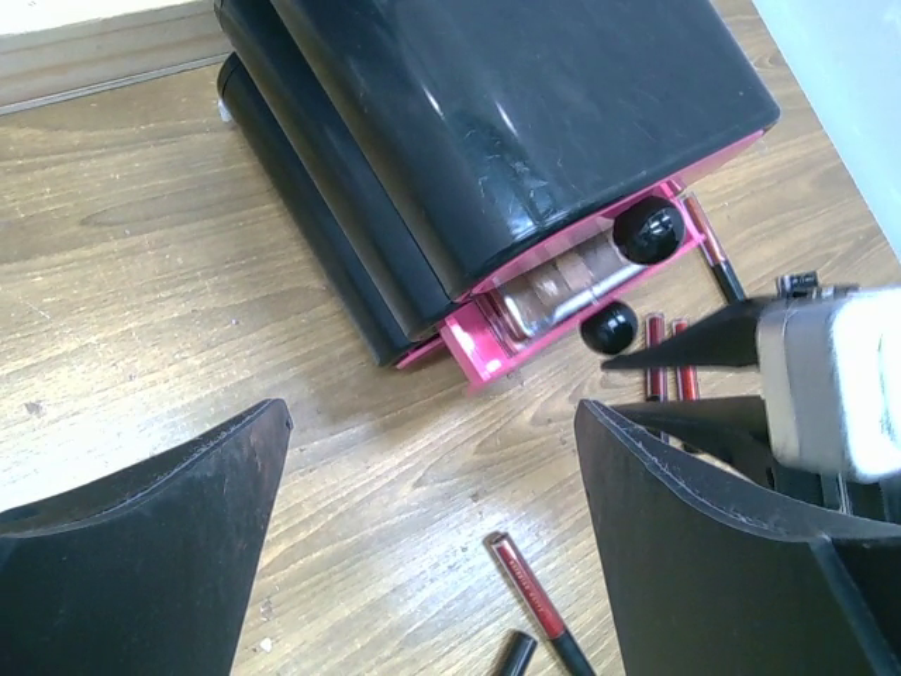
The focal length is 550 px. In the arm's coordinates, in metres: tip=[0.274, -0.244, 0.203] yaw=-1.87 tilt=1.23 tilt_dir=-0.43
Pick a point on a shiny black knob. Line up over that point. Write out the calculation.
Shiny black knob: at (649, 231)
Where the gripper would land: (326, 477)
Error right in the picture ≈ 0.106 m
Error up in the picture ≈ 0.091 m
Picture right, in the arm's axes = (cos(yaw), sin(yaw)) = (cos(-1.87), sin(-1.87)) = (-0.295, -0.956)
Picture up, in the arm's axes = (-sin(yaw), cos(yaw)) = (0.956, -0.295)
Move = error right · picture right + error up · picture up = 0.106 · (-0.295, -0.956) + 0.091 · (0.956, -0.295) = (0.056, -0.128) m
Target = tip + move = (0.274, -0.244) + (0.056, -0.128) = (0.330, -0.372) m
Distance to move = √(0.056² + (-0.128)²) = 0.140 m
Lined up before the move (within 0.02 m)? 0.140 ≥ 0.02, so no
